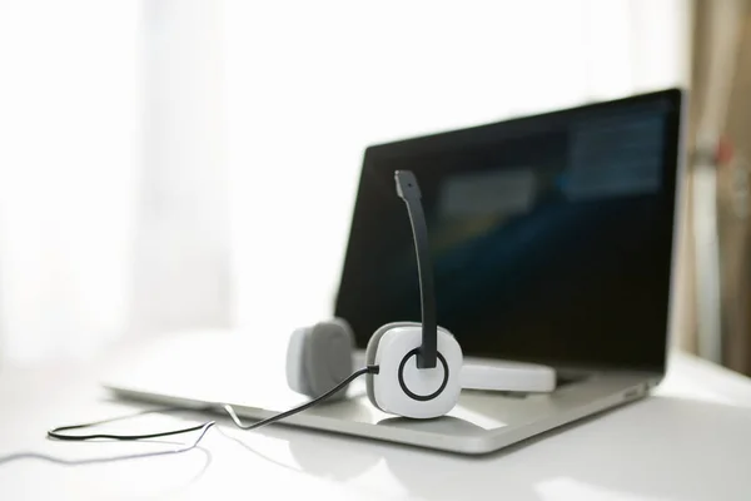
From this photo, how wide is the white ear cup @ (413, 380)? Round it. ~6 centimetres.
From this photo, how wide is the headset @ (389, 358)? Round it. ~16 centimetres.
What is the true 3D distance from the headset @ (389, 358) to the laptop @ (500, 274)? Round it. ~28 centimetres.
Find the depth of the laptop. Round it. ~92 centimetres.
